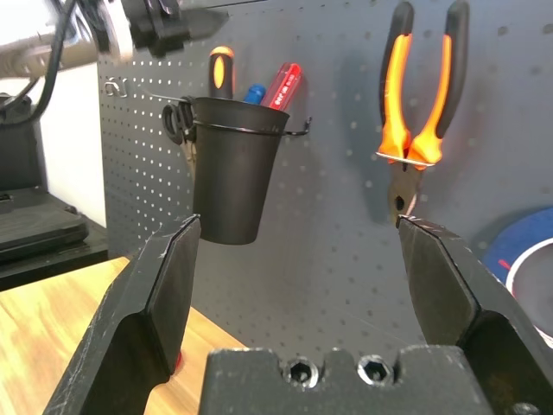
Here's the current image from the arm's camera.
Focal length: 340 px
The depth offset of the spot at pixel x=167, y=193 relative to the spot at pixel x=411, y=166 is 10.9 inches.
From the spot at pixel x=167, y=193 to the spot at pixel x=265, y=26 it is 11.3 inches.
The spot at pixel x=279, y=221 is at a depth of 15.2 inches.
Of the spot at pixel x=380, y=226 and the spot at pixel x=34, y=139, the one nearer the lens is the spot at pixel x=380, y=226.
